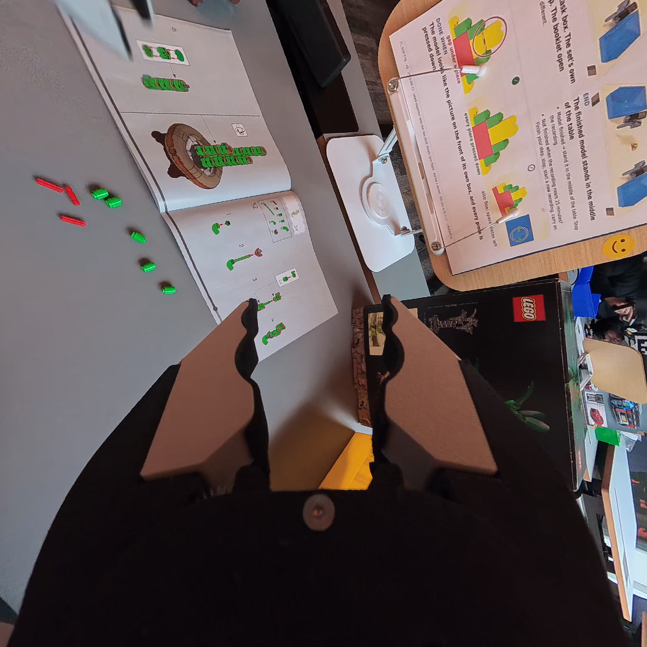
1. Estimate how far from the lens the point at (259,49) is. Reply in plain English.
The distance from the camera to the point at (259,49) comes out to 36.5 centimeters.
2. Please verify whether the lens is less than 20 centimeters from the point at (285,461). Answer yes or no.
No
3. Say whether the point at (199,189) sits closer to the lens than the point at (243,349) does. Answer yes or no.
No
4. I'd like the distance from the camera to the point at (553,541). Reply in plain English.
The picture puts the point at (553,541) at a depth of 5.0 centimeters.
